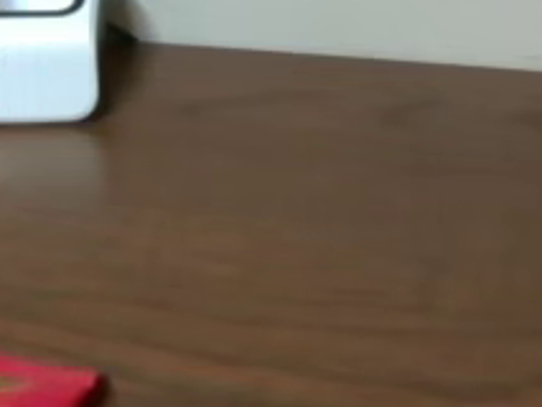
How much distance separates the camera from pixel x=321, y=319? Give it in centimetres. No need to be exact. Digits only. 37
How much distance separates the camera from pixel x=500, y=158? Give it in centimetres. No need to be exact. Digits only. 48
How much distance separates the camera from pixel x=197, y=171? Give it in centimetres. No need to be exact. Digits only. 47
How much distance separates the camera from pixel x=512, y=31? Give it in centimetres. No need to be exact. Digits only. 58
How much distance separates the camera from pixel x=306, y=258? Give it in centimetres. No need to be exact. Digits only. 40
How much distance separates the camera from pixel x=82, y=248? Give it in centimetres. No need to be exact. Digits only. 41
